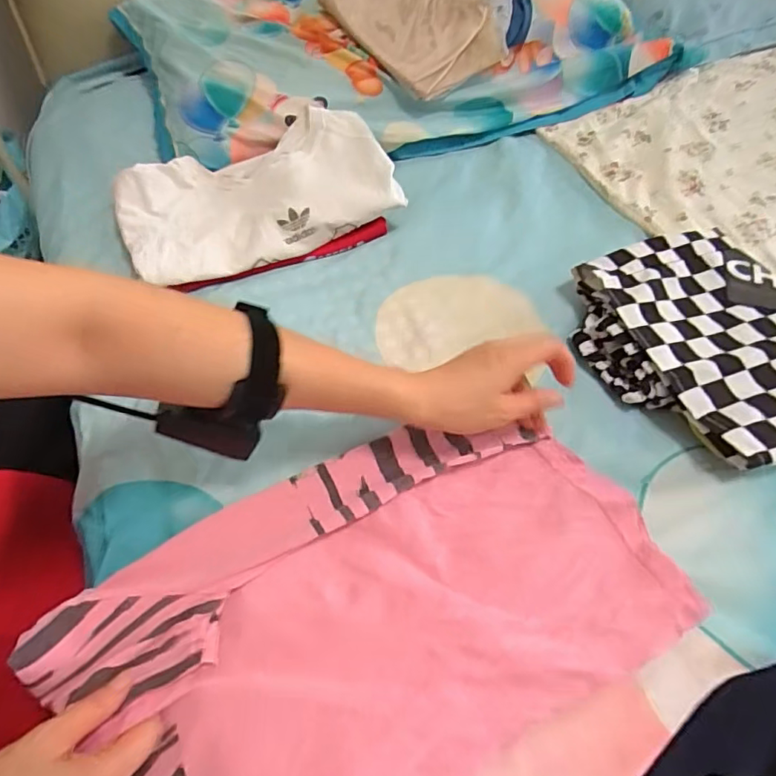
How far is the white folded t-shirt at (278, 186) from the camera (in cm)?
60.7
